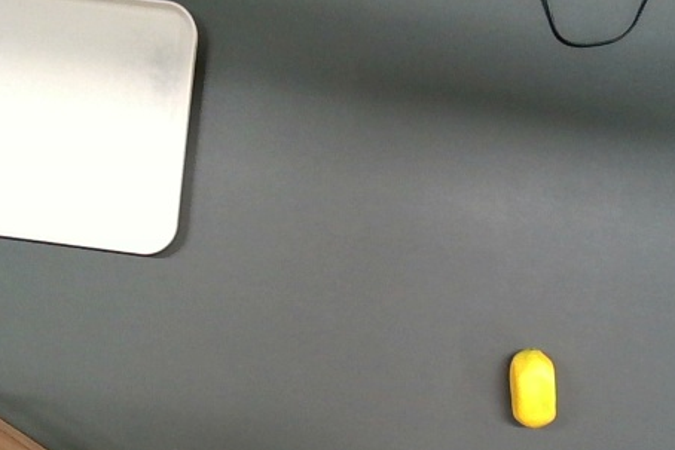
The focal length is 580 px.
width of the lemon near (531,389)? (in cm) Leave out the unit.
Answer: 4.8
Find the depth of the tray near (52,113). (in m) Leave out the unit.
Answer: 0.611
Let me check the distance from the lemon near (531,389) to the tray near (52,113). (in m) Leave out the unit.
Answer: 0.588
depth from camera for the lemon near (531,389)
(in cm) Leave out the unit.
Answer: 58.8
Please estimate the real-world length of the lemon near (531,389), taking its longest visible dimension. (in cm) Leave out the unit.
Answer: 8.4
